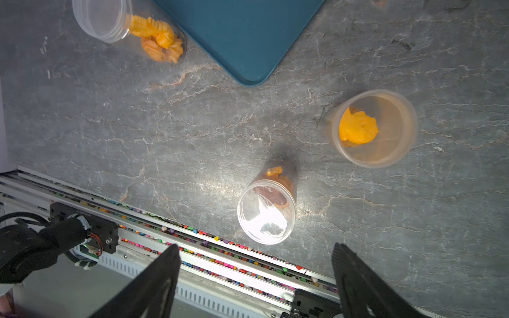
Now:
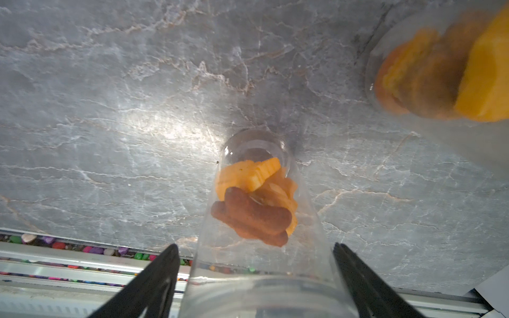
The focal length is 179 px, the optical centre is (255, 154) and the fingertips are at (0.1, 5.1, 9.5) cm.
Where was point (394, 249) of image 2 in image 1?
[394, 254]
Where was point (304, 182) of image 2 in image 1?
[305, 190]
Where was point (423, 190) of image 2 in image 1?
[391, 196]
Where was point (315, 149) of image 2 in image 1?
[308, 169]
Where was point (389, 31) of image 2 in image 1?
[328, 114]
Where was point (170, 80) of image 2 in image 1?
[241, 141]
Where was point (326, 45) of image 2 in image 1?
[302, 122]
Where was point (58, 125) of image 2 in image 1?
[198, 163]
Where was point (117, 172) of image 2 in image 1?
[214, 185]
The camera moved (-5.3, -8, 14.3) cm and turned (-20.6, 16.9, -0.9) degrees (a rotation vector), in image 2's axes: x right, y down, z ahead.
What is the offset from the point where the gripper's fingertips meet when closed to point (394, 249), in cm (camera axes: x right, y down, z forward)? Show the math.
In image 1: (394, 254)
Lens distortion: small
Without the rotation = (394, 254) rotated by (20.6, -16.9, 0.9) degrees = (313, 174)
Disparity in x = 313 − 394 = -81 px
Pixels from centre = 313 − 255 = 58 px
Depth = (focal length × move right − pixels from centre × move ahead) ÷ disparity = (179 × (-5.3) − 58 × 14.3) ÷ (-81) = (-948.7 − 829.4) ÷ (-81) = -1778.1 ÷ (-81) = 22.0 cm
Right of the camera ≈ 17.1 cm
Down from the camera ≈ 10.9 cm
From the fingertips = (right, down, depth) − fingertips = (17.1, 10.9, 22.0) − (0.1, 5.1, 9.5) = (17.0, 5.8, 12.5) cm
Is that point where the fingertips would close? no
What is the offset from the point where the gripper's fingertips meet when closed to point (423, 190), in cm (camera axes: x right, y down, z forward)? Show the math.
In image 1: (391, 196)
Lens distortion: small
Without the rotation = (391, 196) rotated by (20.6, -16.9, 0.9) degrees = (319, 130)
Disparity in x = 319 − 423 = -104 px
Pixels from centre = 319 − 255 = 64 px
Depth = (focal length × move right − pixels from centre × move ahead) ÷ disparity = (179 × (-5.3) − 64 × 14.3) ÷ (-104) = (-948.7 − 915.2) ÷ (-104) = -1863.9 ÷ (-104) = 17.9 cm
Right of the camera ≈ 16.9 cm
Down from the camera ≈ 3.4 cm
From the fingertips = (right, down, depth) − fingertips = (16.9, 3.4, 17.9) − (0.1, 5.1, 9.5) = (16.8, -1.7, 8.4) cm
Is that point where the fingertips would close? no
